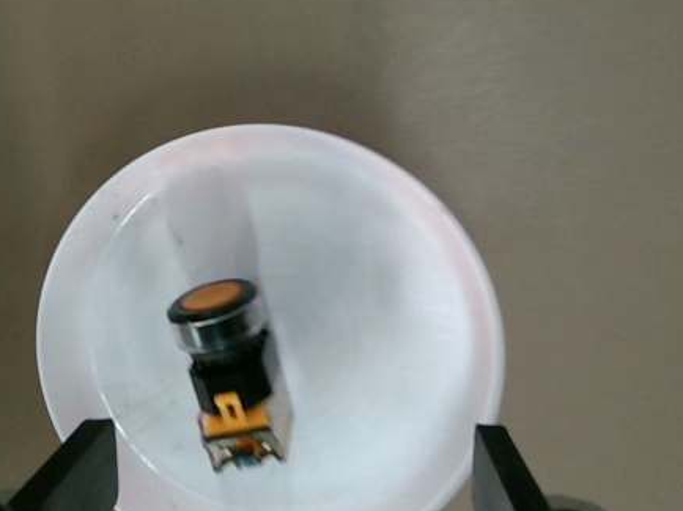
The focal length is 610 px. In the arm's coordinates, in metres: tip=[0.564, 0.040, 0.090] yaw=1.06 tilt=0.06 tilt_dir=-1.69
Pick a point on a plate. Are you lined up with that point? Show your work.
Plate: at (373, 282)
Going straight down, the gripper lands at: (323, 331)
Gap right in the picture ~ 0.020 m
Gap up in the picture ~ 0.022 m
Picture right, in the arm's axes = (cos(yaw), sin(yaw)) = (cos(1.06), sin(1.06)) = (0.489, 0.872)
Picture up, in the arm's axes = (-sin(yaw), cos(yaw)) = (-0.872, 0.489)
Move = gap right * picture right + gap up * picture up = 0.020 * (0.489, 0.872) + 0.022 * (-0.872, 0.489) = (-0.009, 0.028) m
Goal = tip + move = (0.564, 0.040) + (-0.009, 0.028) = (0.555, 0.068) m
Distance to move = sqrt((-0.009)**2 + 0.028**2) = 0.029 m
Lined up (within 0.02 m)? 0.029 >= 0.02, so no
